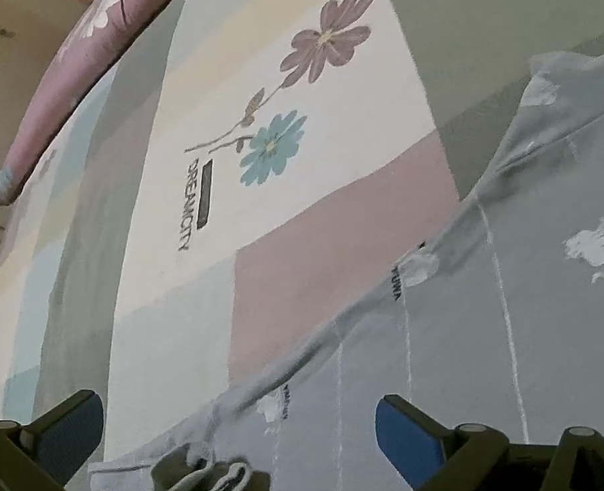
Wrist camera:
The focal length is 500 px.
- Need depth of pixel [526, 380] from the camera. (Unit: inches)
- Roughly 6.9 inches.
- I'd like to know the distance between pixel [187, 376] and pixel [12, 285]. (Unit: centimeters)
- 74.9 centimeters or so.
